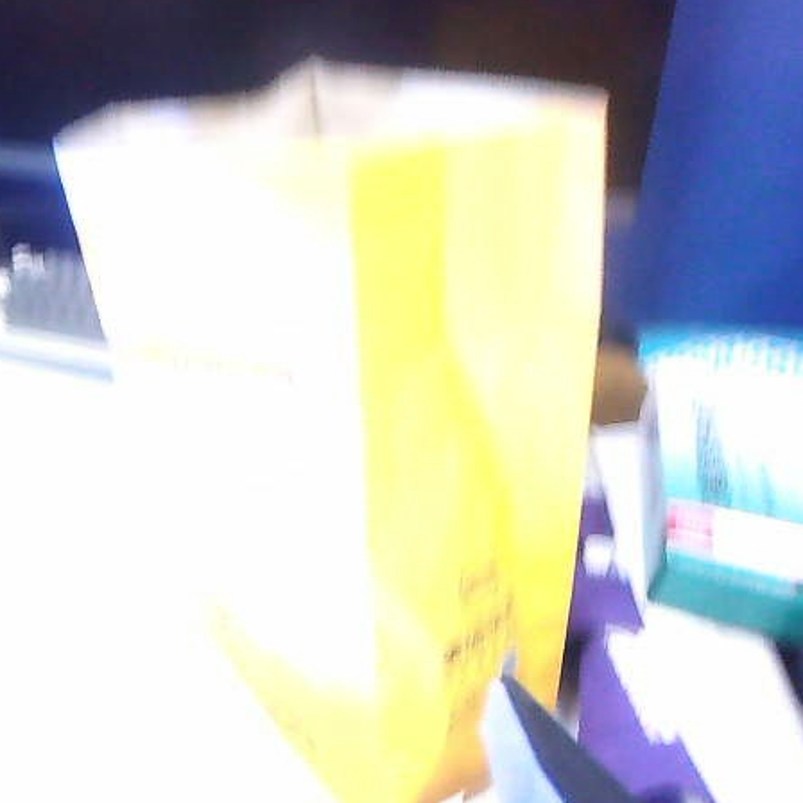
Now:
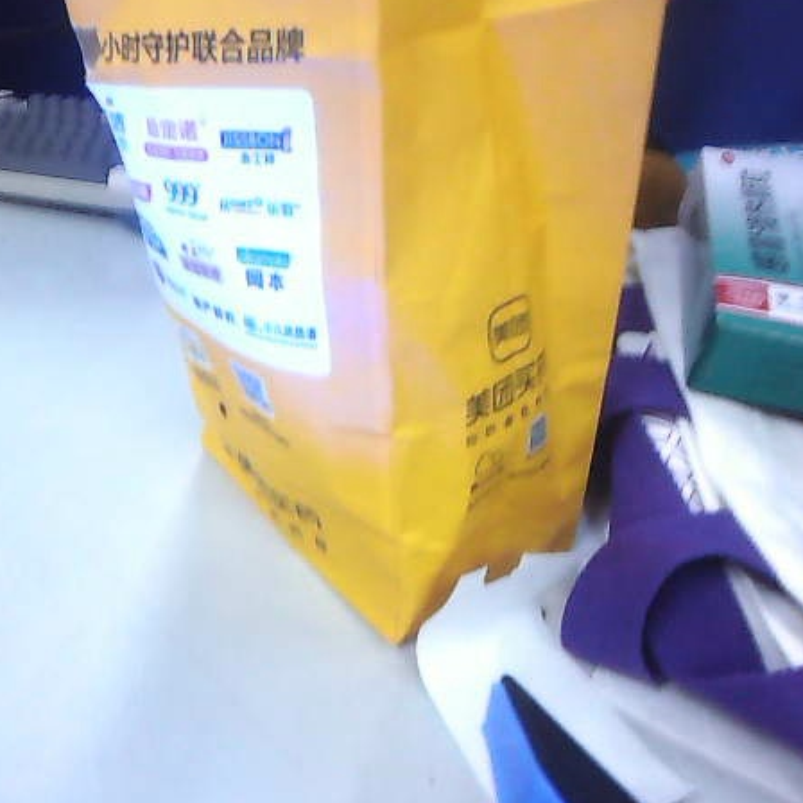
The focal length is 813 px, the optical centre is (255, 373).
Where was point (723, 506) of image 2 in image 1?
[675, 735]
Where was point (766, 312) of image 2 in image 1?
[709, 551]
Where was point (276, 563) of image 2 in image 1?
[273, 766]
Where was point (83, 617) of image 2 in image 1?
out of view
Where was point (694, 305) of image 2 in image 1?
[652, 521]
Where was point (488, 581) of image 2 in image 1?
[468, 798]
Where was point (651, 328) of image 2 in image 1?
[614, 538]
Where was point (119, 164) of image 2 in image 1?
hidden
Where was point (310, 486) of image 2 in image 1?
[305, 704]
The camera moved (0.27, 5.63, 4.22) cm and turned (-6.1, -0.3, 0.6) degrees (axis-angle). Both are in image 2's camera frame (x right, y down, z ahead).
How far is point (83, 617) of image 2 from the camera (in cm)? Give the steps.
Match in image 1: out of view, so can't triangulate
Depth by eye ~ 32.1 cm
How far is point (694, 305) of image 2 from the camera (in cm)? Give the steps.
Match in image 1: (652, 521)
Lens distortion: small
With the camera's turn undone = (652, 521) rotated by (6.1, 0.3, -0.6) degrees = (653, 429)
Parallax in y = 429 - 305 = 124 px
Pixels from centre = 429 - 373 = 56 px
Depth = (focal length * move down - pixels from centre * move ahead) / parallax = (813 * 5.63 - 56 * 4.22) / 124 = (4577.19 - 236.32) / 124 = 4340.87 / 124 = 35.0 cm
